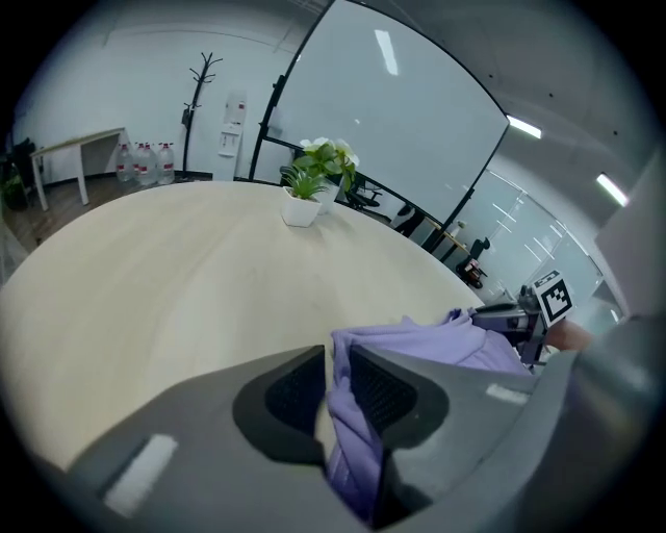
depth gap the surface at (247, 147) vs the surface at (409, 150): 1.077 meters
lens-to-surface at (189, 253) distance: 0.118 meters
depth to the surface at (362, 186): 2.751 meters
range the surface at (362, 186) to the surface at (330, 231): 2.935 meters
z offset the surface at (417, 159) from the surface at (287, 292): 0.537 meters
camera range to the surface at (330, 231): 0.278 meters
